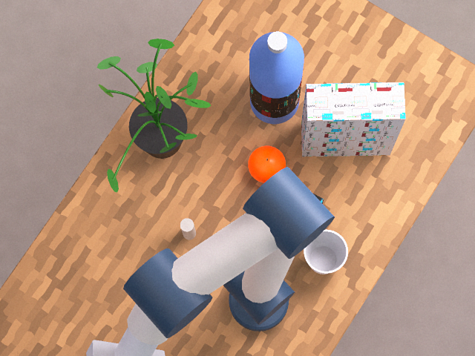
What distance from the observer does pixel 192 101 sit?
5.840 ft

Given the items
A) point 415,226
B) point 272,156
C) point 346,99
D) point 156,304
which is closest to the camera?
point 156,304

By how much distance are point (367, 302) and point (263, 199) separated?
1.550m

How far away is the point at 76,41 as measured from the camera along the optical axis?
3.112 m

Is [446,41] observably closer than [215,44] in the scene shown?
No

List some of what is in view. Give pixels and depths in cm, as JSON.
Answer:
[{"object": "cylinder", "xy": [188, 228], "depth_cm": 200.3}, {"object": "box", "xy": [352, 119], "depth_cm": 188.3}]

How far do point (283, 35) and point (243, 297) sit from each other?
41.2 centimetres

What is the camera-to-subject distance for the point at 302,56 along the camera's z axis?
190.0 cm

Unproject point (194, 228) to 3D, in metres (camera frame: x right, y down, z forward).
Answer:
(-0.074, 0.086, 2.020)

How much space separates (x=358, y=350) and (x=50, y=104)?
1002mm

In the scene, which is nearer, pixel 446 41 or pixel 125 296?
pixel 125 296

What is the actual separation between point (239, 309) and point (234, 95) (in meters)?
0.391

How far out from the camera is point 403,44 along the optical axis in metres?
2.153

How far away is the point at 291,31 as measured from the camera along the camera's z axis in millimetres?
2162

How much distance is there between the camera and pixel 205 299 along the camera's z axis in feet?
4.888

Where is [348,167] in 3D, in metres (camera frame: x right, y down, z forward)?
(0.195, -0.018, 2.101)

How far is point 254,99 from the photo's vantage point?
6.687 ft

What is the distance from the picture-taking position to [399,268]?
2.960m
